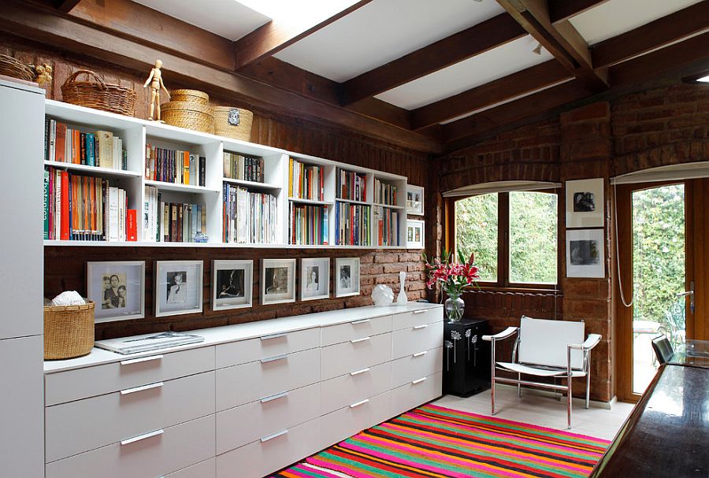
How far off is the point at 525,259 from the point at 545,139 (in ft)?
3.84

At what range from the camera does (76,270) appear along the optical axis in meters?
2.60

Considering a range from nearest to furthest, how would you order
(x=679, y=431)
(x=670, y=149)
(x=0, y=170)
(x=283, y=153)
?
(x=679, y=431) < (x=0, y=170) < (x=283, y=153) < (x=670, y=149)

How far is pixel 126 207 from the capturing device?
8.64 ft

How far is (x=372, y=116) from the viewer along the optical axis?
4.33m

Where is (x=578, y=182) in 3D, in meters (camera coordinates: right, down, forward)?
(2.01, -0.51, 4.62)

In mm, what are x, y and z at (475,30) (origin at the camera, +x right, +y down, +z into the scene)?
(784, -1354, 3332)

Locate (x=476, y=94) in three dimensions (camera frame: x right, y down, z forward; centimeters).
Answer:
(105, -125, 445)

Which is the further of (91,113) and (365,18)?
(365,18)

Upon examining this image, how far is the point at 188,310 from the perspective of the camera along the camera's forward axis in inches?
123

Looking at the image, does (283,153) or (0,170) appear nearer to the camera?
(0,170)

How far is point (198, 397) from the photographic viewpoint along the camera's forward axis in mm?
2650

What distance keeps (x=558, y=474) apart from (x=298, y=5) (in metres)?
3.14

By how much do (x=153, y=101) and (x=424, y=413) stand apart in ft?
10.2

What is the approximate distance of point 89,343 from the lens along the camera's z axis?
2344 millimetres

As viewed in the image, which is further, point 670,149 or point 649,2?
point 670,149

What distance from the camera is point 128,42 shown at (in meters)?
2.66

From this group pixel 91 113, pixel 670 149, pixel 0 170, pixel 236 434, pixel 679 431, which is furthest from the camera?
pixel 670 149

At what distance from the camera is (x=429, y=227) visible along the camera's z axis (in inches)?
215

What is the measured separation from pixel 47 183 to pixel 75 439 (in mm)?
1113

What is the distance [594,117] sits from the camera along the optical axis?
177 inches

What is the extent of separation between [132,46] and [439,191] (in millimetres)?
3498

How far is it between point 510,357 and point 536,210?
4.86ft
